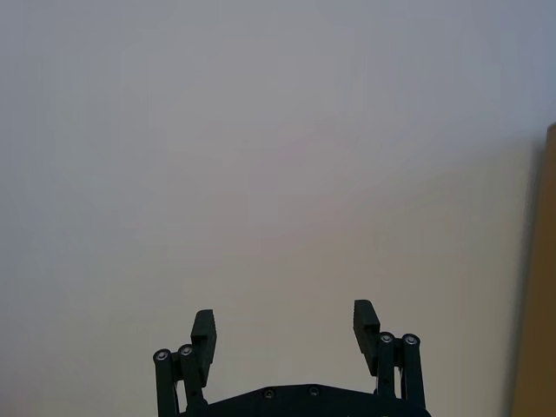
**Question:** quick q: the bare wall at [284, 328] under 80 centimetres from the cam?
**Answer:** Yes

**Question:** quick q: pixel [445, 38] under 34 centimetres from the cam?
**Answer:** No

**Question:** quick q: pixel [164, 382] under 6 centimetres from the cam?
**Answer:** No

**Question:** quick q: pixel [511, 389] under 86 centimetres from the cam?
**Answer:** Yes

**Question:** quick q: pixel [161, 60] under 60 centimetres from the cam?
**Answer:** Yes

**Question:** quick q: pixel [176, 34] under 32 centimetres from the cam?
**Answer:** No

